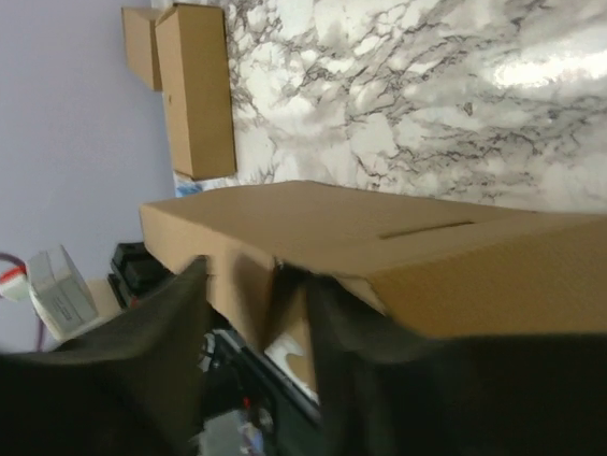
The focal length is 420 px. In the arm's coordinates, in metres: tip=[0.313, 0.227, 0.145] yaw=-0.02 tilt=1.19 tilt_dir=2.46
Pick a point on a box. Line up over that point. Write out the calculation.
Box: at (191, 43)
Going straight down, the gripper lands at: (257, 263)
Error right in the picture ~ -0.326 m
Error up in the picture ~ 0.109 m
Picture right, in the arm's axes = (cos(yaw), sin(yaw)) = (cos(-0.02), sin(-0.02)) = (1.000, -0.020)
Picture up, in the arm's axes = (-sin(yaw), cos(yaw)) = (0.020, 1.000)
Move = error right * picture right + error up * picture up = -0.326 * (1.000, -0.020) + 0.109 * (0.020, 1.000) = (-0.324, 0.116) m
Target = tip + move = (0.313, 0.227) + (-0.324, 0.116) = (-0.011, 0.343) m
Distance to move = sqrt((-0.324)**2 + 0.116**2) = 0.344 m
Lined up before the move (within 0.02 m)? 0.344 >= 0.02, so no
